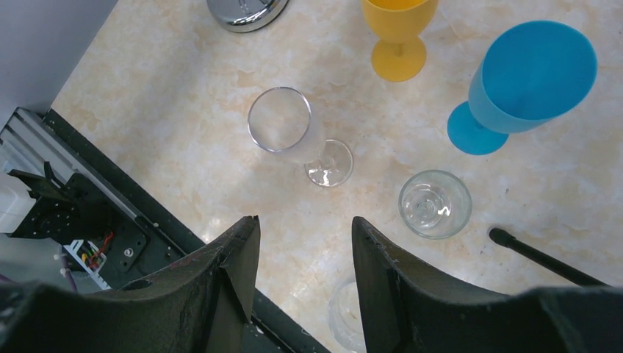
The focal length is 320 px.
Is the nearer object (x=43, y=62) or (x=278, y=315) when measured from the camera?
(x=278, y=315)

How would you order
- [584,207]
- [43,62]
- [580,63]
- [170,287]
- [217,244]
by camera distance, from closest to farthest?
[170,287]
[217,244]
[580,63]
[584,207]
[43,62]

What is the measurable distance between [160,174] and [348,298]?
1.161 feet

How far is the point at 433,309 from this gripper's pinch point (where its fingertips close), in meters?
0.101

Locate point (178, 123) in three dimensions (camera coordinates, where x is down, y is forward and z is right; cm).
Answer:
(-9.0, 52.3, -22.0)

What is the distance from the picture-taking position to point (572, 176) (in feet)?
1.243

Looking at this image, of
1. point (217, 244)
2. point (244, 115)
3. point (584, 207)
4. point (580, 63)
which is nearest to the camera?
point (217, 244)

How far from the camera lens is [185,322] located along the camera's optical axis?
60mm

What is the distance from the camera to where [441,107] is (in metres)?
0.425

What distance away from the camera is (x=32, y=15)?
548mm

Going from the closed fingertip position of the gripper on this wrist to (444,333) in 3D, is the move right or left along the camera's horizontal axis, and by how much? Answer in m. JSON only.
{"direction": "right", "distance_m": 0.025}

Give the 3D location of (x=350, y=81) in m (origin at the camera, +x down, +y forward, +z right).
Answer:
(-0.141, 0.461, 0.056)

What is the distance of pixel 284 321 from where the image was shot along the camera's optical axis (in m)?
0.445

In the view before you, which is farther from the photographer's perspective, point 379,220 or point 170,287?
point 379,220

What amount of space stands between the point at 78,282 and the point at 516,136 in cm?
70.1

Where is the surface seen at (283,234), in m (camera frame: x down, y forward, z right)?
(0.080, 0.456, -0.041)

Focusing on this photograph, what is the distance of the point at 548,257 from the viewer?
321 millimetres

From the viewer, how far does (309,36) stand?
485 mm

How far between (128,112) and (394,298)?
60.2cm

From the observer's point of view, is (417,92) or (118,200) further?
(118,200)

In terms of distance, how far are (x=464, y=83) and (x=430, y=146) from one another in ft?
0.316

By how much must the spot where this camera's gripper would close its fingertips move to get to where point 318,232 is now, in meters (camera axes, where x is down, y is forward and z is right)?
(0.055, 0.295, 0.013)

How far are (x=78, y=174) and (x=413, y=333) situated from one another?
0.645 m

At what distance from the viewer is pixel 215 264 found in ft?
0.286

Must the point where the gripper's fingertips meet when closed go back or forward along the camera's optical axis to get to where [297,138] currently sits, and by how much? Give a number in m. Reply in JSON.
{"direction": "forward", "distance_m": 0.098}

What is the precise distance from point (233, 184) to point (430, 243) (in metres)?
0.292

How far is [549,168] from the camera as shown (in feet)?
1.266
